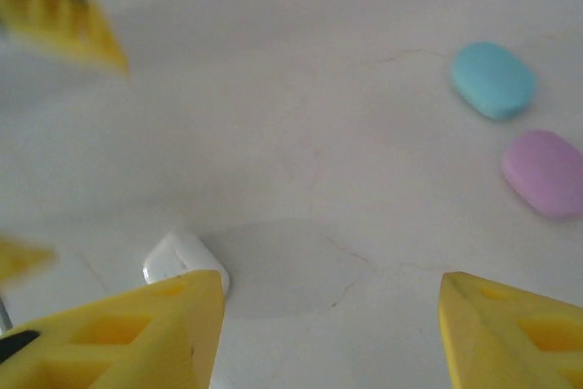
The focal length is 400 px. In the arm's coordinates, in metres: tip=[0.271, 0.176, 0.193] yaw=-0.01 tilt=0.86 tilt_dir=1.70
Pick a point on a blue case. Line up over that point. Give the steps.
Blue case: at (494, 80)
Going straight down, the gripper lands at: (371, 304)
Gap right in the picture ≈ 0.090 m
Gap up in the picture ≈ 0.142 m
Picture right, in the arm's axes = (cos(yaw), sin(yaw)) = (cos(-0.01), sin(-0.01)) = (1.000, -0.010)
Picture up, in the arm's axes = (-sin(yaw), cos(yaw)) = (0.010, 1.000)
Move = gap right × picture right + gap up × picture up = 0.090 × (1.000, -0.010) + 0.142 × (0.010, 1.000) = (0.091, 0.141) m
Target = tip + move = (0.271, 0.176) + (0.091, 0.141) = (0.362, 0.317) m
Distance to move = √(0.091² + 0.141²) = 0.168 m
Lined up already (within 0.02 m)? 0.168 ≥ 0.02, so no
